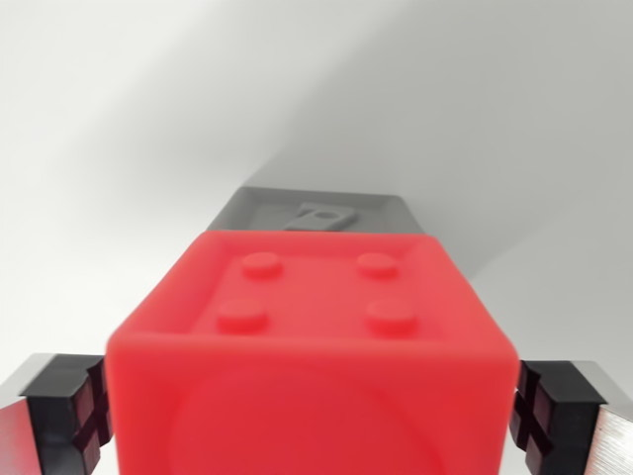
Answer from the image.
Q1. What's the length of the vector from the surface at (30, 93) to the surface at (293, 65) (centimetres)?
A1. 8.2 cm

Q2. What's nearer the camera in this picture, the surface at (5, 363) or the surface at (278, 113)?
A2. the surface at (278, 113)

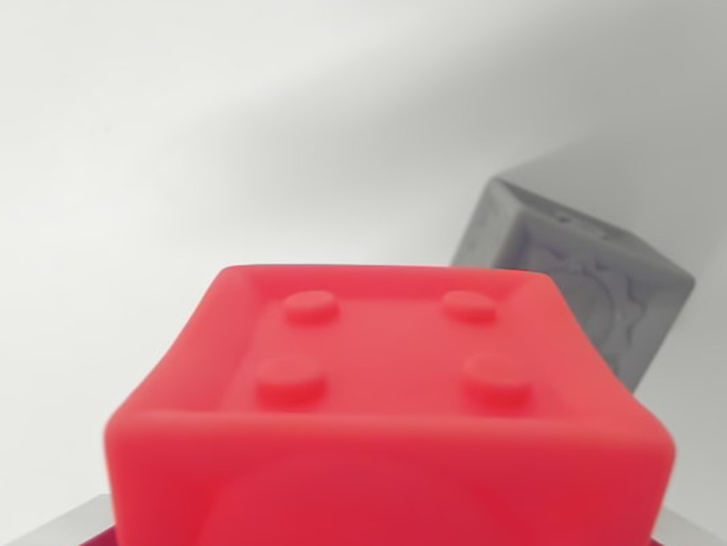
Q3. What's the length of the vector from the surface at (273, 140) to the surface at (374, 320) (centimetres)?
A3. 15.6 cm

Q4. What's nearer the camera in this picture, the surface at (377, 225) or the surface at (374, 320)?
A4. the surface at (374, 320)

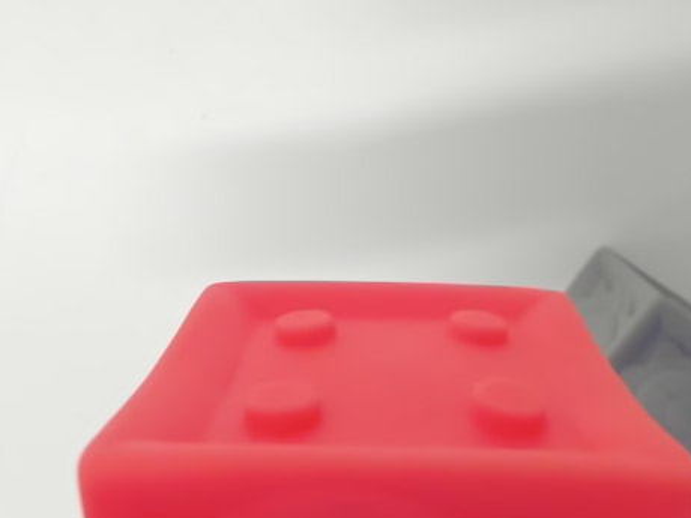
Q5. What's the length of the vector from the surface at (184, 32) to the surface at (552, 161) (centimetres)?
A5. 11.7 cm

